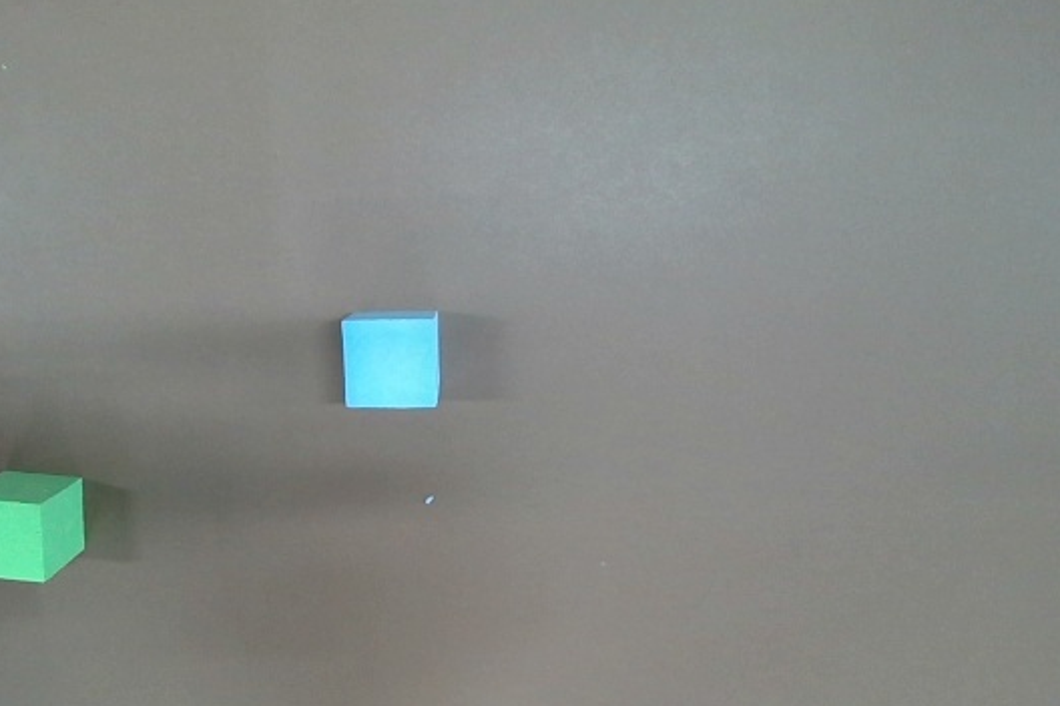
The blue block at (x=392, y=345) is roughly 0.06 m across.
